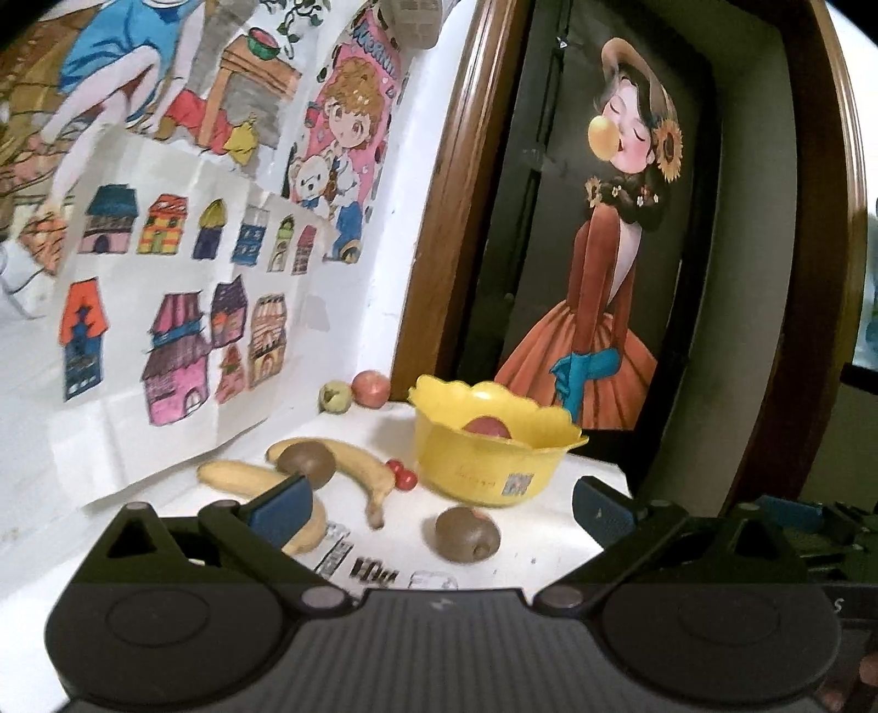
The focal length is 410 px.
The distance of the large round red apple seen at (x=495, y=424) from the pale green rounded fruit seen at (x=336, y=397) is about 247 mm.
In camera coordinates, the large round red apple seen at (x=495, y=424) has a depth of 525 mm.
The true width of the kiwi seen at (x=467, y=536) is 57 mm.
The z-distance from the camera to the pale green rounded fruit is 609 mm.
